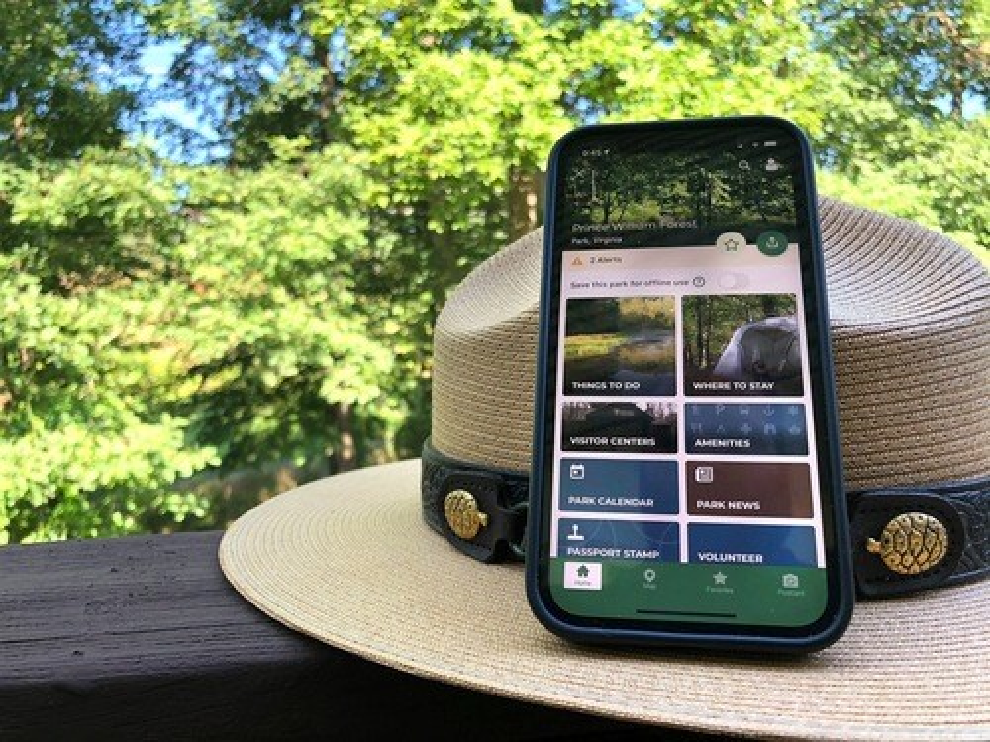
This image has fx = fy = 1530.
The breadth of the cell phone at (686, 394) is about 83 millimeters.
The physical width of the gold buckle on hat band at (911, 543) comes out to 23 millimeters.
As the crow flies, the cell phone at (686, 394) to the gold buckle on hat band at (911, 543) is 78 millimeters.
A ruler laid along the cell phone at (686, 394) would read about 145 millimeters.
